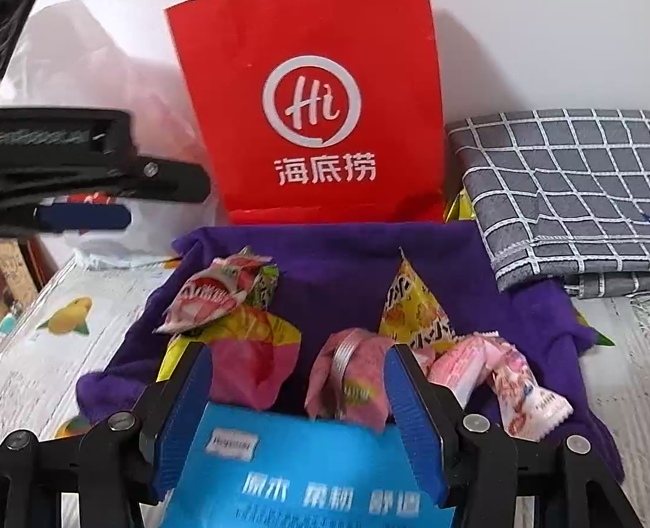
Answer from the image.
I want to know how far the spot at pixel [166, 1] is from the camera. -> approx. 35.0 cm
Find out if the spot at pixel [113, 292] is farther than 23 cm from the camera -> yes
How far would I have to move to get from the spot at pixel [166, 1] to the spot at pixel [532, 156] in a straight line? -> approx. 48.0 cm
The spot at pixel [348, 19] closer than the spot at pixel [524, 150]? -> yes
